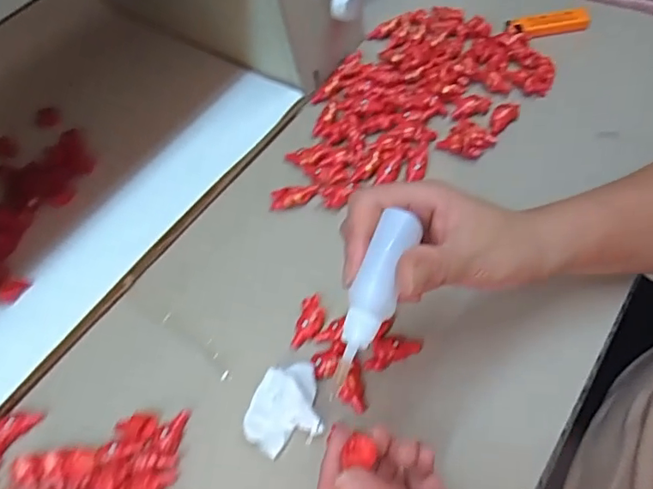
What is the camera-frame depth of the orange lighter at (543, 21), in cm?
53.0
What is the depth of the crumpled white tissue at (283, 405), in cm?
33.9
